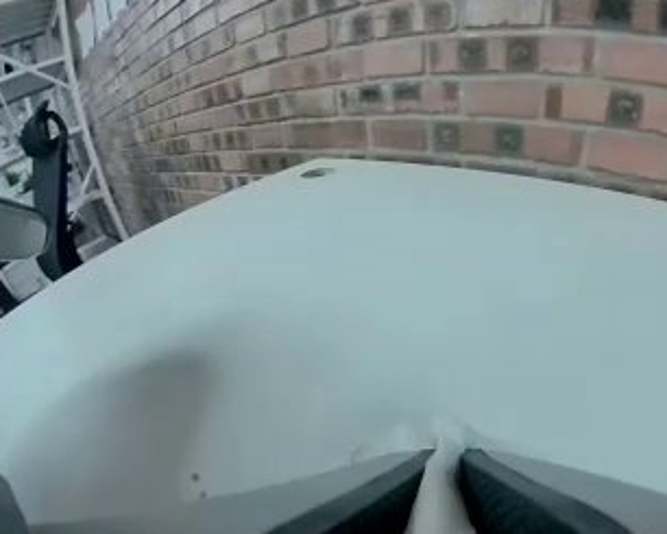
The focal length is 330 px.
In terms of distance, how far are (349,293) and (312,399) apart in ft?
0.294

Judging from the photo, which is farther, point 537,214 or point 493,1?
point 493,1

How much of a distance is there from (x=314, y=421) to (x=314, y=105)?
614 mm

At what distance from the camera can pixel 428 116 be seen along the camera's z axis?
477mm

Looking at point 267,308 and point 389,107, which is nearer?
point 267,308

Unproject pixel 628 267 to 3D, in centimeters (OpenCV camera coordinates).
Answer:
(22.0, -0.4, 18.1)

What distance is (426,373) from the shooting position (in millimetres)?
154

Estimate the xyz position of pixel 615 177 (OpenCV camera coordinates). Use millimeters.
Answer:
(354, -128, 314)

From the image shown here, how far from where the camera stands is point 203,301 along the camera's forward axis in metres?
0.265

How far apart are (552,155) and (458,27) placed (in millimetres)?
225

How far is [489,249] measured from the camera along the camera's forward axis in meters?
0.244

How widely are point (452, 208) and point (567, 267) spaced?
0.503ft

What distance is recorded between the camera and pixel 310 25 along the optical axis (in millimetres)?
549

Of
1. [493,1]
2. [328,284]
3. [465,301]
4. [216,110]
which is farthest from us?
[216,110]

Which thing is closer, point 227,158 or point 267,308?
point 267,308

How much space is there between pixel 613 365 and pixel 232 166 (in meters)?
0.967

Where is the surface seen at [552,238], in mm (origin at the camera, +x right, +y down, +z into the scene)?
(185, -28, 239)

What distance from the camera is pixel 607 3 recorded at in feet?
0.772

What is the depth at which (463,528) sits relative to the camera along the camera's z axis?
7.3 cm

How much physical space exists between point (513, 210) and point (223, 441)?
0.317m

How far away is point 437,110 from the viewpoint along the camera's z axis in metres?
0.462

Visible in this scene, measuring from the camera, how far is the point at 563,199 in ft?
1.009

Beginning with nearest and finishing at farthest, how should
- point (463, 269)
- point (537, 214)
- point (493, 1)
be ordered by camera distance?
point (463, 269)
point (537, 214)
point (493, 1)
